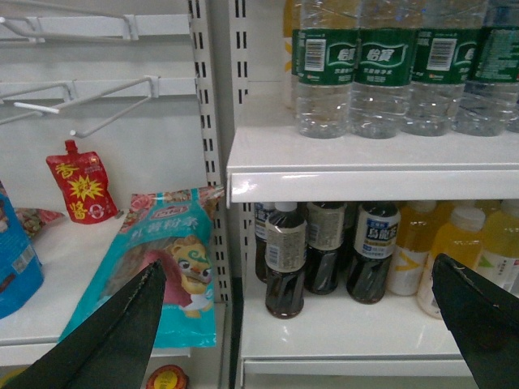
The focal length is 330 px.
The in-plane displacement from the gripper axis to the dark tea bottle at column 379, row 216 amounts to 6 in to the right and 7 in down.
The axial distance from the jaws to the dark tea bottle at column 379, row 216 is 12 in.
